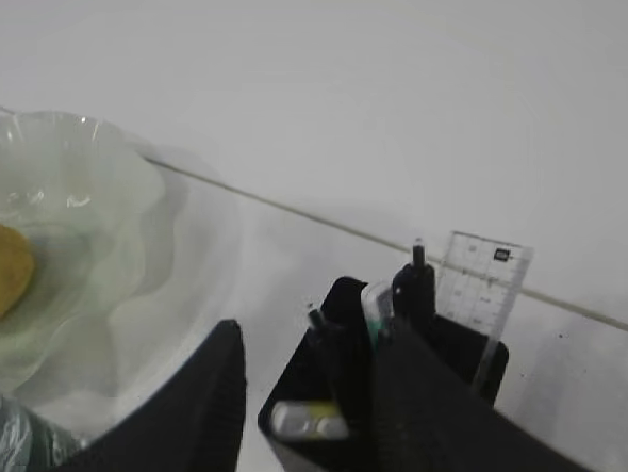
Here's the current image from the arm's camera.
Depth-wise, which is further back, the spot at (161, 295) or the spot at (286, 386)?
the spot at (161, 295)
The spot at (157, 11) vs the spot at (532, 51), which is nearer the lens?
the spot at (532, 51)
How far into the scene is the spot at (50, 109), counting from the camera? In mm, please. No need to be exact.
about 478 millimetres
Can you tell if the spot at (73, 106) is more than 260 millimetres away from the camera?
yes
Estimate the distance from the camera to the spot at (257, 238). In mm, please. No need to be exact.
about 374 millimetres
